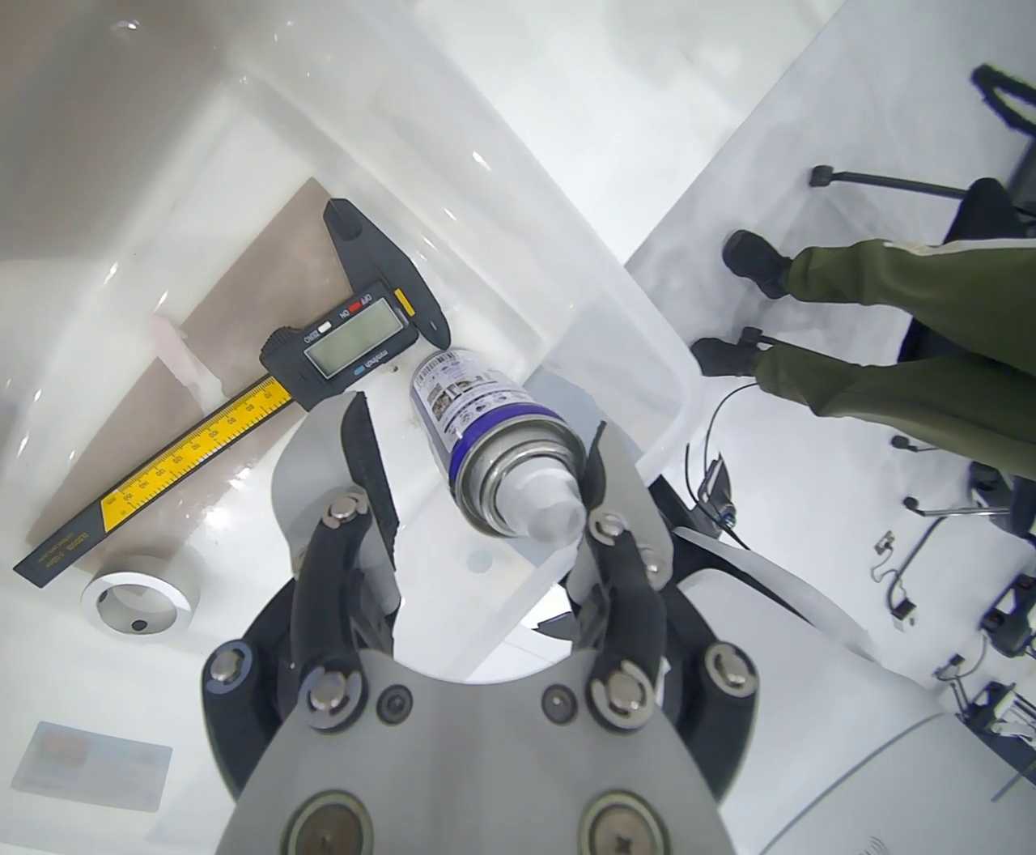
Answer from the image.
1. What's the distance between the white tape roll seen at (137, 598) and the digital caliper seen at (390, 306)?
205 mm
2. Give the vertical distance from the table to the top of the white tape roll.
20 mm
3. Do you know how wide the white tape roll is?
50 mm
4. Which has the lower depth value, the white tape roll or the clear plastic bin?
the clear plastic bin
